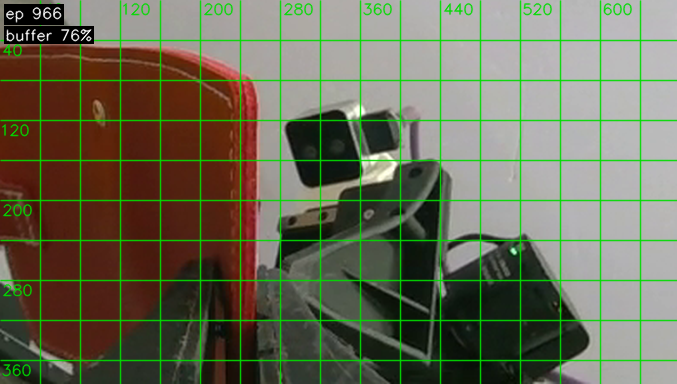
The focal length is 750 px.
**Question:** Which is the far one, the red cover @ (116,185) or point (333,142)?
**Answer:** point (333,142)

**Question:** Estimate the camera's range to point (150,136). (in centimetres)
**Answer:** 14.8

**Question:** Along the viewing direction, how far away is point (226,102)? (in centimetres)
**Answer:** 12.1

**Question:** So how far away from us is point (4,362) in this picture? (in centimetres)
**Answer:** 42.9

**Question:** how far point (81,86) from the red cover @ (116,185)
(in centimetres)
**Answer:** 2.3

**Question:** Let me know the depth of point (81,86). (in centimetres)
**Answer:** 16.2

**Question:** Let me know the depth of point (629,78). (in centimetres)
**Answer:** 75.7

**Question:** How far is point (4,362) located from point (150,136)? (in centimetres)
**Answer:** 34.6

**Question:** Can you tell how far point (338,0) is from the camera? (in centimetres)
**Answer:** 77.6

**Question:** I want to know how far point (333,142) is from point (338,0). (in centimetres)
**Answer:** 40.2

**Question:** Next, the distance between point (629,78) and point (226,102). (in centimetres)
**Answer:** 70.9

